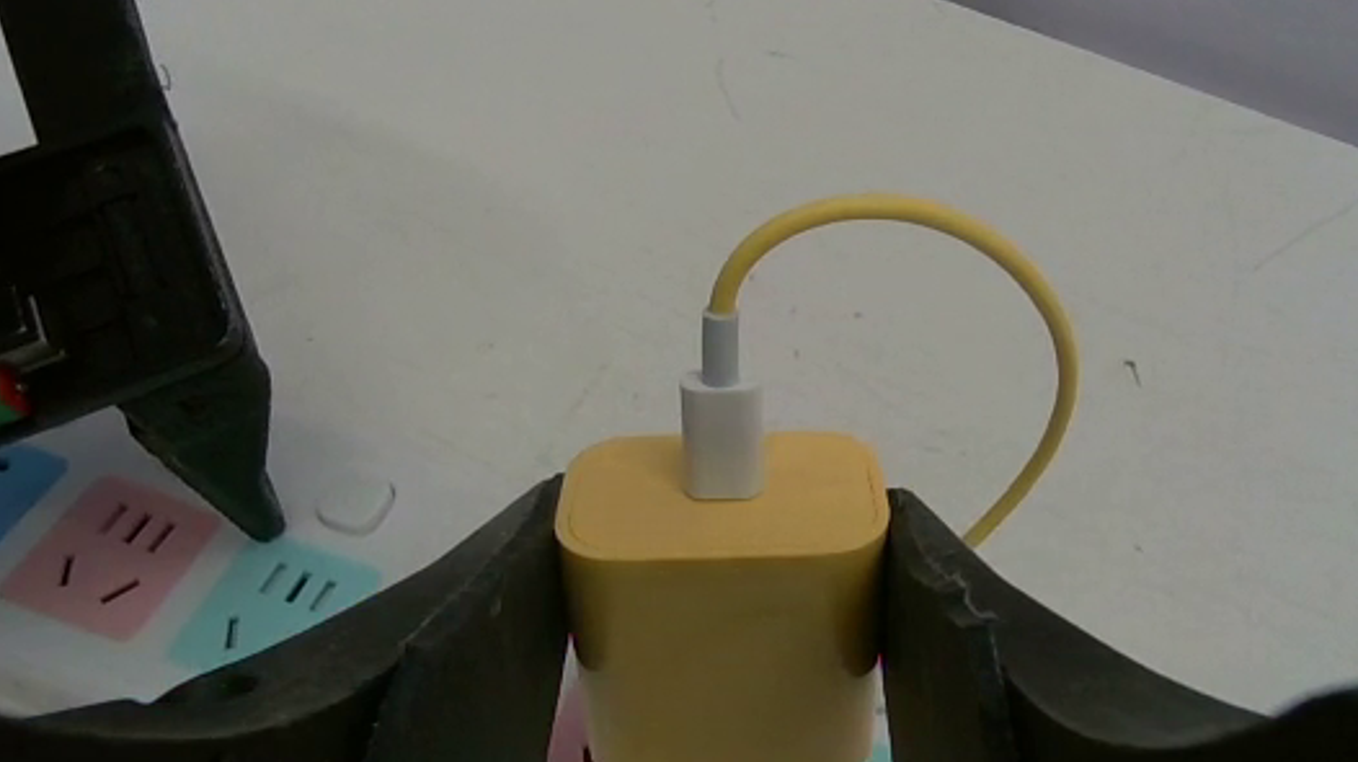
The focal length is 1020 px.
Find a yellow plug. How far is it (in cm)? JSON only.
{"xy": [721, 616], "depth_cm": 12.6}
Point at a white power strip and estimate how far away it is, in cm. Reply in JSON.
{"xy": [21, 662], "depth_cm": 20.7}
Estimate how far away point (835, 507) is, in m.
0.127
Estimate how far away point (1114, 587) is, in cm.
27.4
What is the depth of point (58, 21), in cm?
18.3
